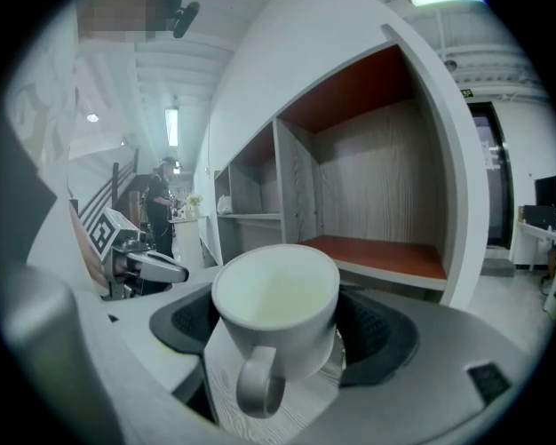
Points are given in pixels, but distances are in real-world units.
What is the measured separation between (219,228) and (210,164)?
1.17 meters

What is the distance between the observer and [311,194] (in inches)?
12.26

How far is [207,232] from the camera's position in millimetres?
2302

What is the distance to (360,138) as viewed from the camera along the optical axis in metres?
0.23

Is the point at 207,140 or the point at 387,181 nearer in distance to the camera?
the point at 387,181

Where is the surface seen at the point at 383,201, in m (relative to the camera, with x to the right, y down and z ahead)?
(0.207, -0.041, 0.222)

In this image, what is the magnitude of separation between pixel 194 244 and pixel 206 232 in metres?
0.87

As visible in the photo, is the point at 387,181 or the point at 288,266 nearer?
the point at 288,266

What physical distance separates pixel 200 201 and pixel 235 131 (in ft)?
4.29

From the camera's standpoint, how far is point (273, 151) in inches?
16.94

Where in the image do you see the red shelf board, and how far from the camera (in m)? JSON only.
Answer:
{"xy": [383, 256], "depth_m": 0.165}

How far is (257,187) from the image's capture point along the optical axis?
58.0 centimetres

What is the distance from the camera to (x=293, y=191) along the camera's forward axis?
27.7 centimetres

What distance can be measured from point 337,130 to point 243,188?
15.91 inches

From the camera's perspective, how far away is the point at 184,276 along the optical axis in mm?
192

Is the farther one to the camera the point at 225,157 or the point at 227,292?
the point at 225,157

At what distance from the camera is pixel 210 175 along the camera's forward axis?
1544mm

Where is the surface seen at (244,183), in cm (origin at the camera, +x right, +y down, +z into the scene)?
(-14.1, -16.6, 54.2)

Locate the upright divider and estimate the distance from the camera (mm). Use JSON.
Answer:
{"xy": [298, 186], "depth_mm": 286}

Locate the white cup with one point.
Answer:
(276, 301)
